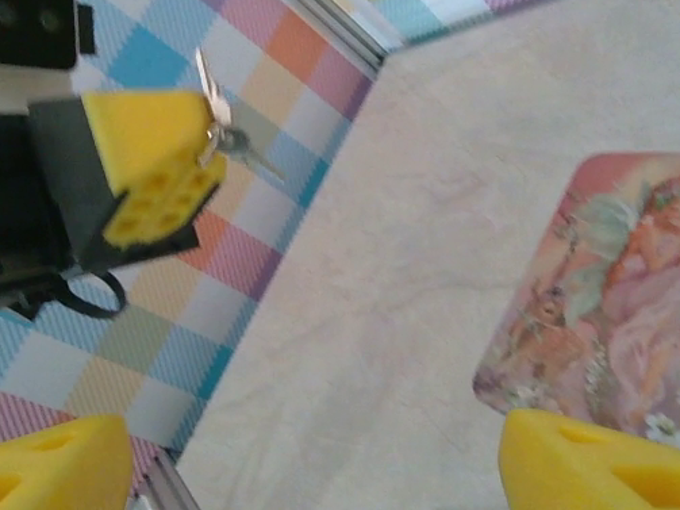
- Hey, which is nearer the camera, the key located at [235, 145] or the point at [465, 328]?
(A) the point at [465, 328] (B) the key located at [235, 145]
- B
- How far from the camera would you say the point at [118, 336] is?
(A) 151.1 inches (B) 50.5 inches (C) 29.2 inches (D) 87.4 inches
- C
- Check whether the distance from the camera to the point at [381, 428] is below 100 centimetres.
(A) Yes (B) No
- A
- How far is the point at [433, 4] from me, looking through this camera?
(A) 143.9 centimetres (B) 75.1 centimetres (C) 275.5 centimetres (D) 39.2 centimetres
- B
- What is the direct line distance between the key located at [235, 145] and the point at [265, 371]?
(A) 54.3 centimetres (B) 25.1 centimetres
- A
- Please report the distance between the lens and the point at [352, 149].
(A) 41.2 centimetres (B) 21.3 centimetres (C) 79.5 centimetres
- C
